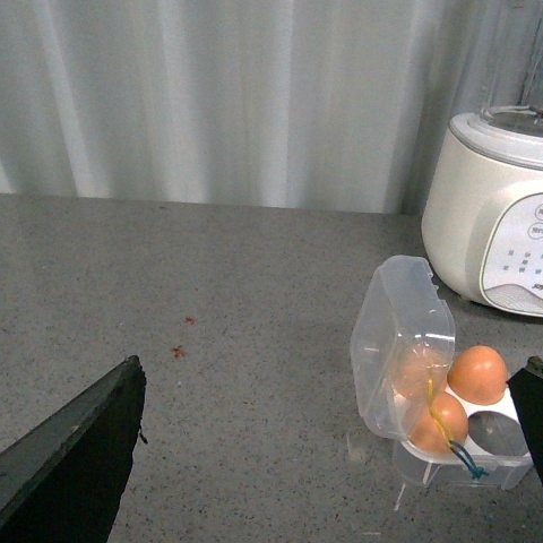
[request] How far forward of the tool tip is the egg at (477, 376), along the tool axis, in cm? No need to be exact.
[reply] Around 17 centimetres forward.
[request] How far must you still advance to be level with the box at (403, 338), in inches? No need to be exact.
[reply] 5 inches in the pointing direction.
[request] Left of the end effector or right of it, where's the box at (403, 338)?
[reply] Right, as far as I can tell.
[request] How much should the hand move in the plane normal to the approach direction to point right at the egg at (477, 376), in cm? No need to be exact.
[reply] Go 13 centimetres to the right and 16 centimetres down.
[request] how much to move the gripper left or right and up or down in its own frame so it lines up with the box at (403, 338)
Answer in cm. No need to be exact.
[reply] To line the gripper up with the box at (403, 338) in its own frame, it should move 6 centimetres to the right and 9 centimetres down.
